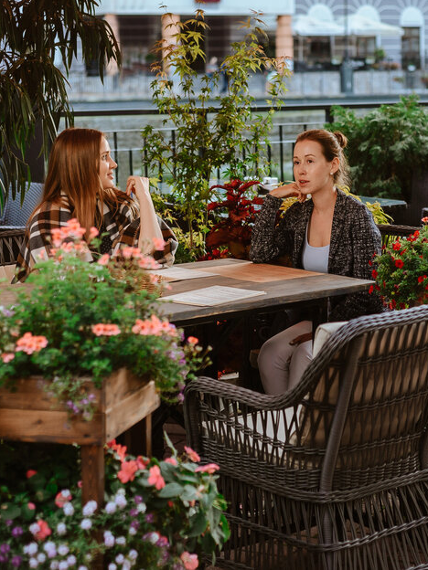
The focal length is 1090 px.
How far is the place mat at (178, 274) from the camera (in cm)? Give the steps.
Edges: (150, 271), (214, 274)
Physical size ≈ 25.0 cm
Apparent size = √((214 - 150)² + (274 - 271)²) = 64 px
Distance = focal length · physical size / apparent size = 1090 · 25.0 / 64 = 425.8 cm
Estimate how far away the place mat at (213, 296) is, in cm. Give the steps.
Edges: (160, 298), (265, 293)
Physical size ≈ 36.3 cm
Apparent size = √((265 - 160)² + (298 - 293)²) = 105 px
Distance = focal length · physical size / apparent size = 1090 · 36.3 / 105 = 376.8 cm
